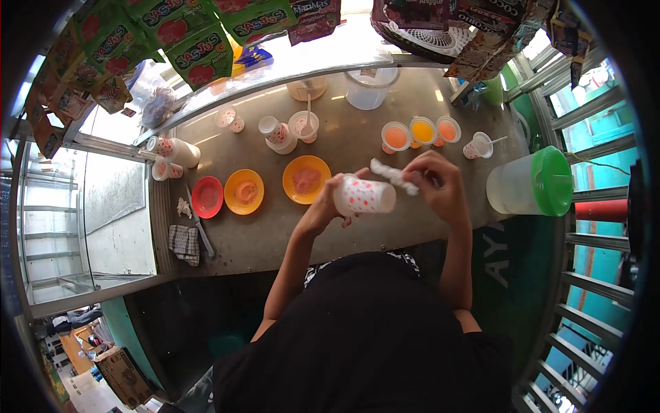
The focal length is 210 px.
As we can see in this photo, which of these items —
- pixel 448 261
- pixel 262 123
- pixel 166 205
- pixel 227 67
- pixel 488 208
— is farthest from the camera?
pixel 166 205

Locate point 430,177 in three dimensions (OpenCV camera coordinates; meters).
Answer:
(0.176, -0.058, 0.309)

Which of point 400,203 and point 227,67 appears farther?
point 400,203

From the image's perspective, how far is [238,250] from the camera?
0.556 meters

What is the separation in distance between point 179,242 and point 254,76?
518 mm

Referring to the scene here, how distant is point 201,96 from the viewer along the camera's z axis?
15.39 inches

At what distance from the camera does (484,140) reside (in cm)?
42.6

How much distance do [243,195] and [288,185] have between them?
134 mm

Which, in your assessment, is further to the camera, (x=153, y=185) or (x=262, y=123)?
(x=153, y=185)

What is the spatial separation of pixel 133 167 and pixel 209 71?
0.619 m

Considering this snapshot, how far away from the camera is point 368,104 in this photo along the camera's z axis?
1.650 feet

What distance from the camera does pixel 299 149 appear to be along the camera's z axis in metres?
0.549

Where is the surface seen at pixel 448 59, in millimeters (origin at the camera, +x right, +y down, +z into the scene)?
(238, -288, 264)

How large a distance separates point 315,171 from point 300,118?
0.463 feet

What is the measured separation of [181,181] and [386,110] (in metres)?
0.674

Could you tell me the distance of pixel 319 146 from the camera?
54.1 cm

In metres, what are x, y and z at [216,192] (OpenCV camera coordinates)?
(-0.310, -0.061, 0.565)

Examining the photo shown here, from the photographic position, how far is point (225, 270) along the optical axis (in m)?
0.568

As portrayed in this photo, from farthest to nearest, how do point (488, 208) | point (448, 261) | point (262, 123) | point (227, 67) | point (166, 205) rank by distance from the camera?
point (166, 205), point (488, 208), point (262, 123), point (448, 261), point (227, 67)

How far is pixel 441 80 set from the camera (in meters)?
0.498

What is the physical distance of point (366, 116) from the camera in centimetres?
53.0

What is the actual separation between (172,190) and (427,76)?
924 millimetres

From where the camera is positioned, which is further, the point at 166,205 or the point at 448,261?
the point at 166,205
